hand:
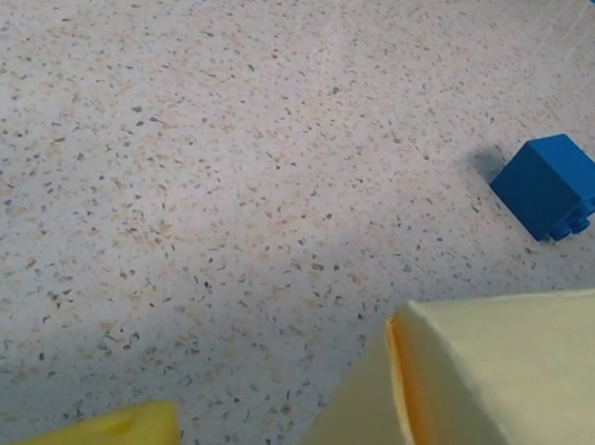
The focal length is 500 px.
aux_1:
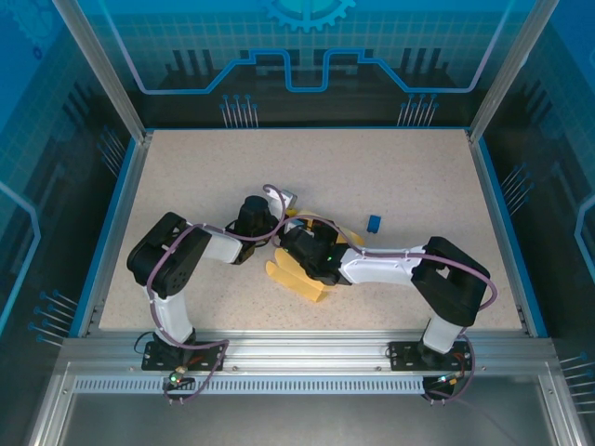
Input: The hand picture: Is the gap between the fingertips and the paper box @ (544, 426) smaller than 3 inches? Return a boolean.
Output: true
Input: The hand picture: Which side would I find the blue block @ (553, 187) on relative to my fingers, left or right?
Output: right
